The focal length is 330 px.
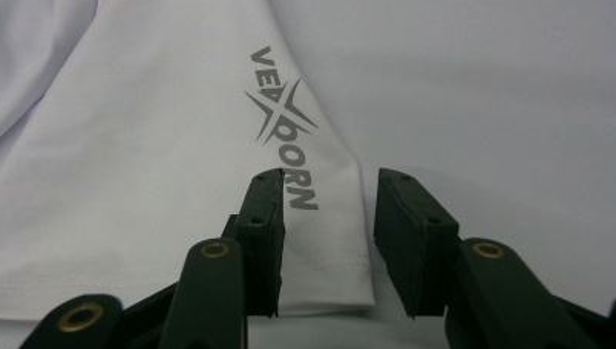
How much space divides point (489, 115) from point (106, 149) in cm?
16.7

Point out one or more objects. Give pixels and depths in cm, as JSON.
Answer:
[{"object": "grey printed logo", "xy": [284, 127], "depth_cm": 14.5}, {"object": "shorts", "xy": [132, 159], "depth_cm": 15.2}]

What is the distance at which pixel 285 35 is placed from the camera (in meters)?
0.155

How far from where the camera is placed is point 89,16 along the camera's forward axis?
0.593 ft

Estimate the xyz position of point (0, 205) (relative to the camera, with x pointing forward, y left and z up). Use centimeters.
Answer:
(13.5, 12.8, -1.3)

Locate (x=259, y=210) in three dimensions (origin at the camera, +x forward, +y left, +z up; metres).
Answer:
(0.075, 0.011, -0.008)

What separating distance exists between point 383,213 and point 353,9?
11.0 cm

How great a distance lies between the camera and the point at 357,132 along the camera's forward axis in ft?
0.458

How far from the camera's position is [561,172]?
0.401ft

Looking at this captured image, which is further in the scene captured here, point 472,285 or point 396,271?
point 396,271

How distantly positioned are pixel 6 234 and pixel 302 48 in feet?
0.478

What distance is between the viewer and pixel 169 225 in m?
0.139

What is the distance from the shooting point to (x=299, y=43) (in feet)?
0.499

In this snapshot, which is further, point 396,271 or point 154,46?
point 154,46

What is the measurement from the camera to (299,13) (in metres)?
0.158

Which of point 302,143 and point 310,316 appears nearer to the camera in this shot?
point 310,316

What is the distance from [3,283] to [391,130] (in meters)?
0.155

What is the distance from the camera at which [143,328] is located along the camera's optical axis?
0.058m
